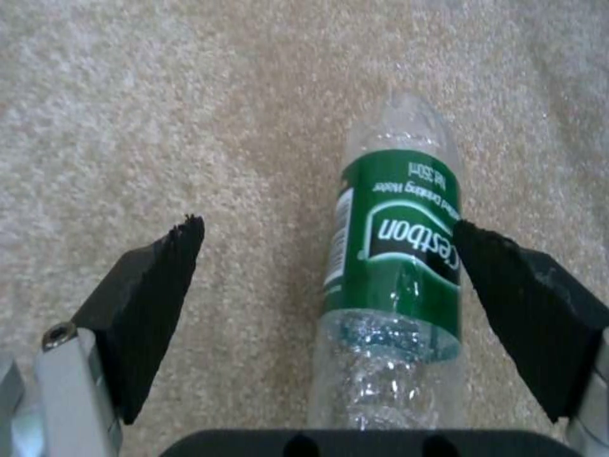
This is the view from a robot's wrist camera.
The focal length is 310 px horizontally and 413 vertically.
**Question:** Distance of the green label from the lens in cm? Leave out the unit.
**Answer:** 11.3

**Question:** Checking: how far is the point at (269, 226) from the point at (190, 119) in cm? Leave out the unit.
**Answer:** 7.3

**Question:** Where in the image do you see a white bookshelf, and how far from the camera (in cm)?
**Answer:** No white bookshelf in this image.

